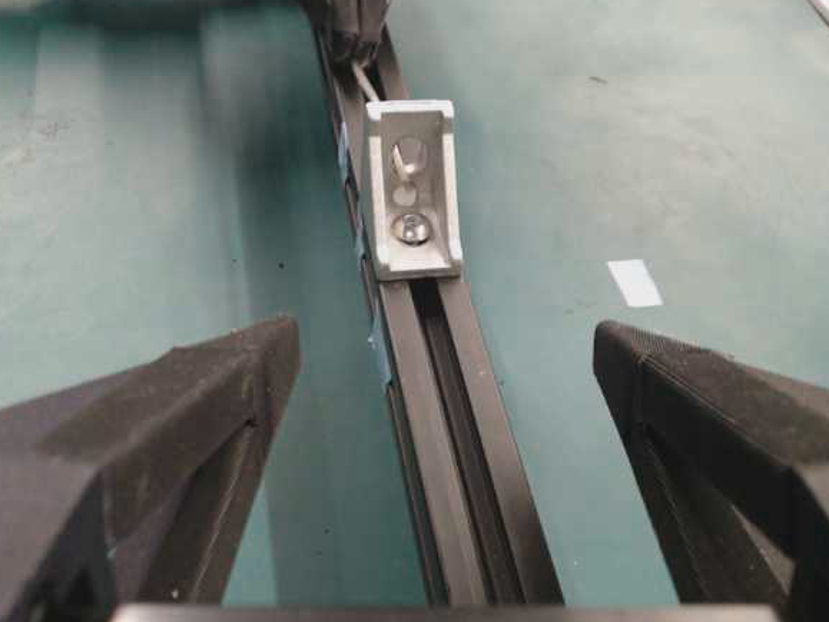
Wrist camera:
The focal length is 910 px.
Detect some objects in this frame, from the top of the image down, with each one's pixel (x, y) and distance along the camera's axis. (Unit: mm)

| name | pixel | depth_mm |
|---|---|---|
| silver metal bracket | [410, 208] | 206 |
| metal screw | [411, 228] | 203 |
| white paper piece | [633, 278] | 254 |
| blue tape | [375, 338] | 202 |
| black aluminum rail | [481, 539] | 157 |

